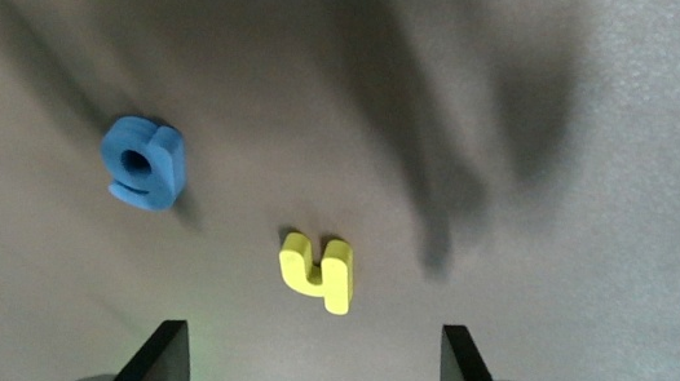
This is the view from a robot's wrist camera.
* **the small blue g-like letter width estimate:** 24 mm
